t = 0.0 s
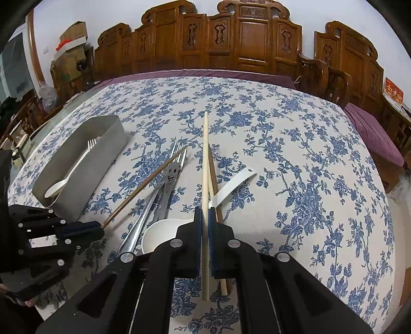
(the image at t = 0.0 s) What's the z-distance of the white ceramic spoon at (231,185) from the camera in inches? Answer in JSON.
{"value_in": 7.6}
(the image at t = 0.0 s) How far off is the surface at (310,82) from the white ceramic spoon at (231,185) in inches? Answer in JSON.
{"value_in": 29.5}
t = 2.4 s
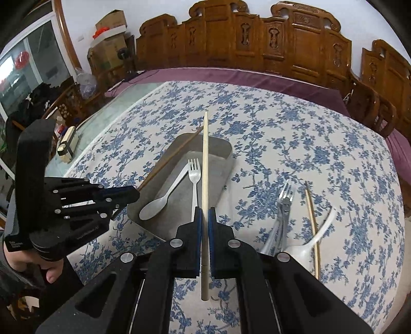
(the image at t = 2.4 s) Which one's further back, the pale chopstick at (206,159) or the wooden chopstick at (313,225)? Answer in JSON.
{"value": "wooden chopstick"}
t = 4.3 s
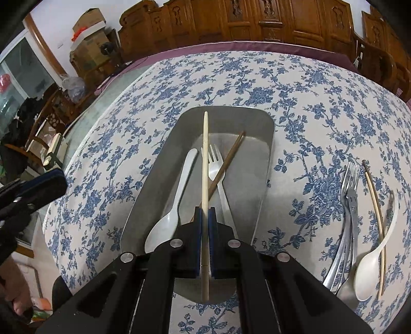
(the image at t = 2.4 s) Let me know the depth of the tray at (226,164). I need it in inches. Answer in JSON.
{"value_in": 12.8}
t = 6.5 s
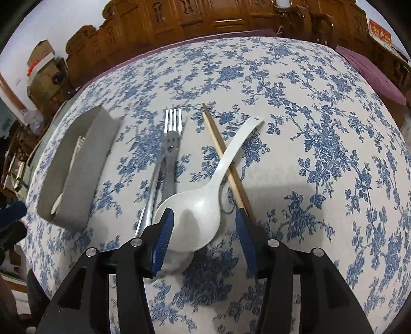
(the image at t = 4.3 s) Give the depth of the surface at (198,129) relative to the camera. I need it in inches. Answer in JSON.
{"value_in": 9.2}
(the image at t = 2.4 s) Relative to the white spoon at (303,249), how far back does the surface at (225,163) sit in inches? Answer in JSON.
{"value_in": 5.1}
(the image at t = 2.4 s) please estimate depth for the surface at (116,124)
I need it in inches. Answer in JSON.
{"value_in": 20.4}
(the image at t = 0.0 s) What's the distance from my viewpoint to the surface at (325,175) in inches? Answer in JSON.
{"value_in": 7.9}
